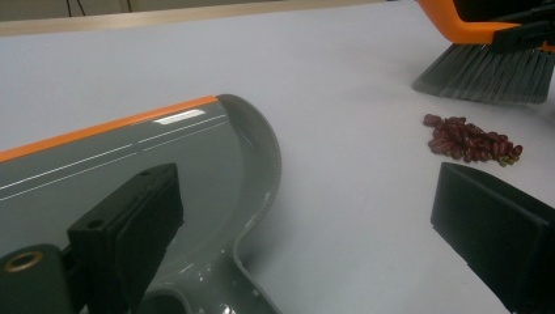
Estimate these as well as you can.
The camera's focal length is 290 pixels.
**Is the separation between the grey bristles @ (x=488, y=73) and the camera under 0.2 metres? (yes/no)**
no

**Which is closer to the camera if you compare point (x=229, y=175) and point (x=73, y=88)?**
point (x=229, y=175)

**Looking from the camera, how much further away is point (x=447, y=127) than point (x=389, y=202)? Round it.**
0.07 metres

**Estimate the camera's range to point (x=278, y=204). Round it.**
0.18 metres

